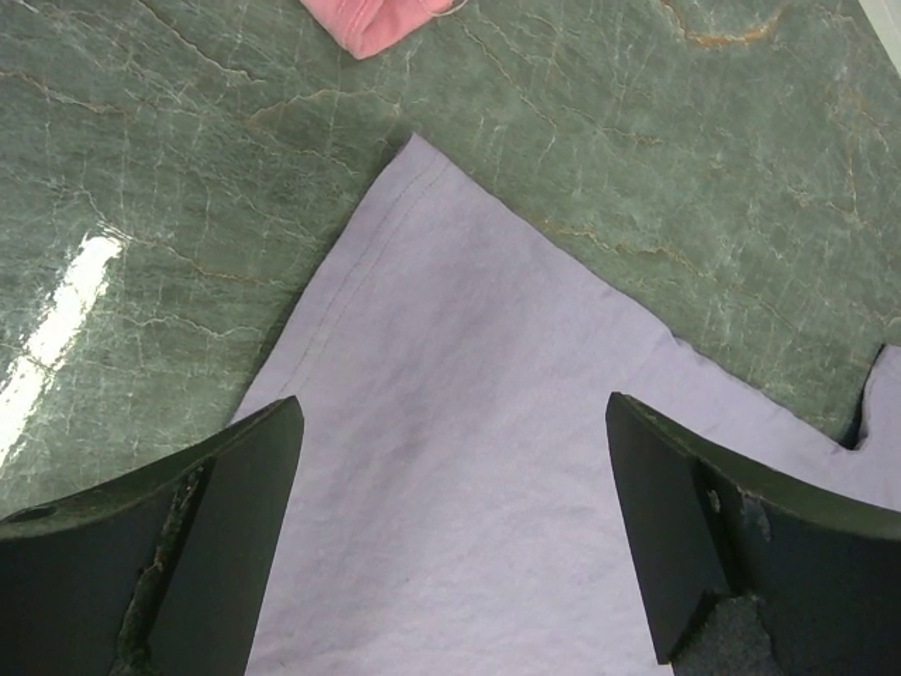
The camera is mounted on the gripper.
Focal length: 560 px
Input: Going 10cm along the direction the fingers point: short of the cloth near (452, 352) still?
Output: No
